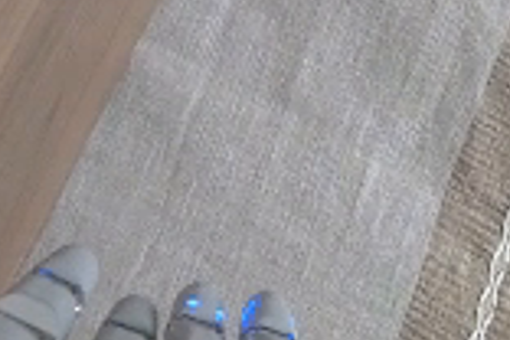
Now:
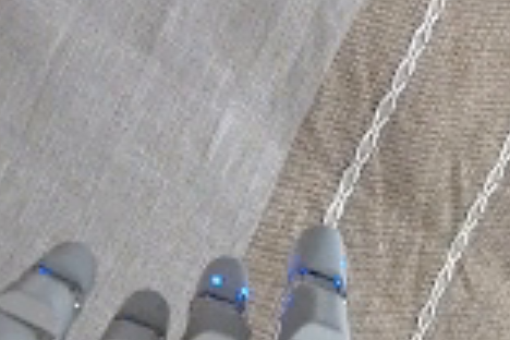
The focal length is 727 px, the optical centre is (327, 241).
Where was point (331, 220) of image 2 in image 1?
[499, 267]
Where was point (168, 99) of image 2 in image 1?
[309, 153]
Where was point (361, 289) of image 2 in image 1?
out of view
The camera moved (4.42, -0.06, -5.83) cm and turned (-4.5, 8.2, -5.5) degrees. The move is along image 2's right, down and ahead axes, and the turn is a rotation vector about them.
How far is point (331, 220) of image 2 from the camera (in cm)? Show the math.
Same point in image 1: (499, 267)
Lens distortion: small
Without the rotation = (499, 267) rotated by (4.5, -8.2, 5.5) degrees = (392, 221)
Disparity in x = 392 - 331 = 61 px
Pixels from centre = 392 - 327 = 65 px
Depth = (focal length * move right - pixels from centre * move ahead) / disparity = (727 * 4.42 - 65 * (-5.83)) / 61 = (3213.34 - (-378.95)) / 61 = 3592.29 / 61 = 58.9 cm
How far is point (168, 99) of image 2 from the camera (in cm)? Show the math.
Same point in image 1: (309, 153)
Lens distortion: small, but non-square pixels can throw off triangulation
Estimated depth ~ 55.1 cm
